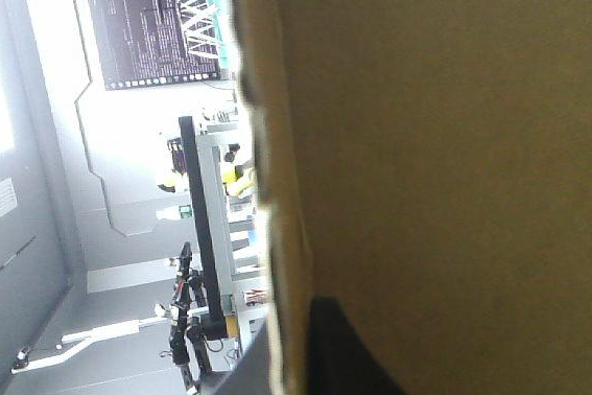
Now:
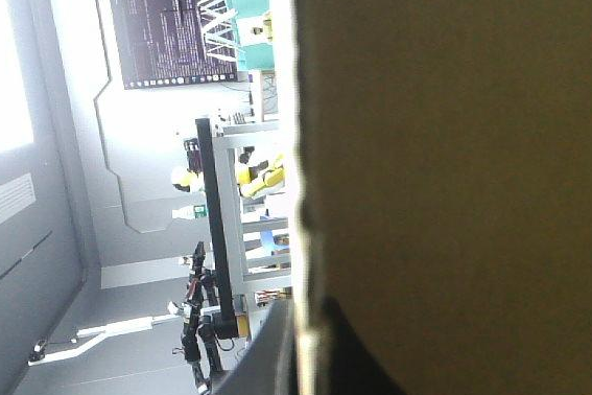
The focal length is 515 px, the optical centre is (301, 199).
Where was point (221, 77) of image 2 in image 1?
[204, 76]
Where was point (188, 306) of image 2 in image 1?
[175, 308]
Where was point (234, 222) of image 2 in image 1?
[220, 221]
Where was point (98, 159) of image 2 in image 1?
[81, 162]
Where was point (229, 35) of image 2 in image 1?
[210, 31]
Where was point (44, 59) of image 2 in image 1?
[22, 60]
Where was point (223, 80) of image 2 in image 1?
[206, 79]
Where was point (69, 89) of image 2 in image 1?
[49, 91]
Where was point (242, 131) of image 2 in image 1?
[227, 128]
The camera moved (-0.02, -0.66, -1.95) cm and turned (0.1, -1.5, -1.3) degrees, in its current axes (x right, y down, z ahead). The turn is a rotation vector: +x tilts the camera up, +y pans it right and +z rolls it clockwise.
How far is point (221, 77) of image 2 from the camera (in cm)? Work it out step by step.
Same point in image 1: (204, 76)
Lens distortion: small
Corrected for the turn = (204, 76) rotated by (-0.1, 1.5, 1.3) degrees = (221, 75)
Disparity in y = 75 - 77 = -2 px, too small to triangulate
Estimated depth: about 469.9 cm
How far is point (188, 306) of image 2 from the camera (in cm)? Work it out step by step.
Same point in image 1: (175, 308)
Lens distortion: small
Corrected for the turn = (175, 308) rotated by (-0.1, 1.5, 1.3) degrees = (187, 306)
Disparity in x = 187 - 188 = -1 px, too small to triangulate
Estimated depth: about 204.6 cm
